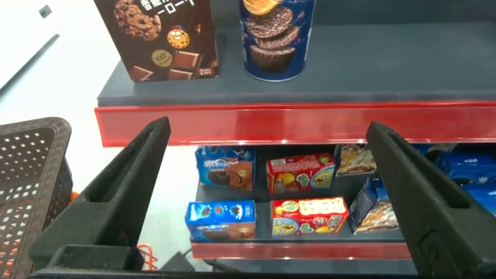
Judging from the image, the cookie box @ x=305, y=216 is about 0.143 m long.
The blue can appears at a camera distance of 0.199 m.
Looking through the camera, the black basket is about 0.314 m away.
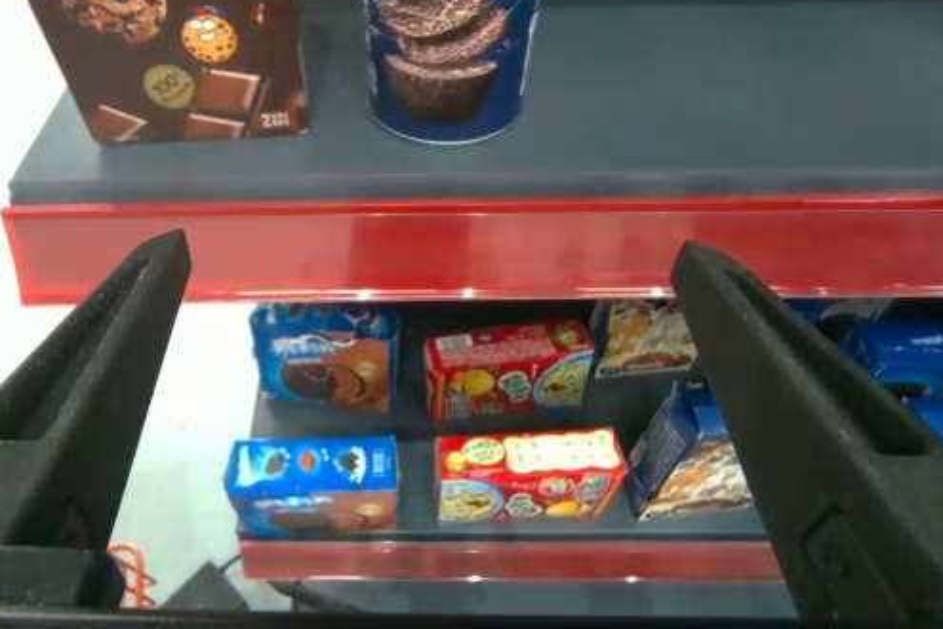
The cookie box @ x=311, y=486 appears at a camera distance of 0.465 m.
